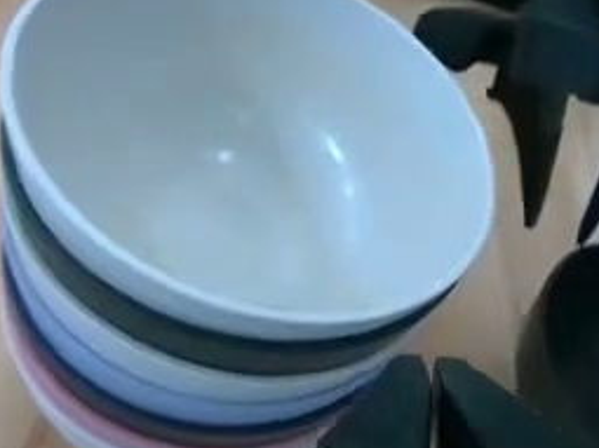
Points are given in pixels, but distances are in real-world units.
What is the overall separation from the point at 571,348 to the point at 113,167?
0.874 feet

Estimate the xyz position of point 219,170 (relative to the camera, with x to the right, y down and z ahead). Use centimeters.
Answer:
(-3.0, -2.0, 29.8)

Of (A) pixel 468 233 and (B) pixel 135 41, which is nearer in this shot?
(A) pixel 468 233

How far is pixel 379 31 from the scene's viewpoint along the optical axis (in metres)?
0.276

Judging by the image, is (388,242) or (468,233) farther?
(388,242)

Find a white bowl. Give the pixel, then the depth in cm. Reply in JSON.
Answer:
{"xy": [240, 134], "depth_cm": 29.8}

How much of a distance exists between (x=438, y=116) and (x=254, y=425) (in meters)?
0.122

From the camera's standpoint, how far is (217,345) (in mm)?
200

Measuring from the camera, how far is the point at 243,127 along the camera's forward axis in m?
0.297

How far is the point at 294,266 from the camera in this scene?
0.939 feet

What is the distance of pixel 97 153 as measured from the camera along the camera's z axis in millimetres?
269

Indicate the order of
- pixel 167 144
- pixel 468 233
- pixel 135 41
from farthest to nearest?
1. pixel 167 144
2. pixel 135 41
3. pixel 468 233

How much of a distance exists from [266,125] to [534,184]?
0.555 feet

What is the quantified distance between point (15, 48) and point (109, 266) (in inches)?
2.72

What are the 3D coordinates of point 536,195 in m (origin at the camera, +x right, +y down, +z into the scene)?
(0.127, -0.015, 0.399)

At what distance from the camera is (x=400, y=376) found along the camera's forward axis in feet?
0.315

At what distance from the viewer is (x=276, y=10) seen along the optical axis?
28.0cm

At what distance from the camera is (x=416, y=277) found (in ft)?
0.798
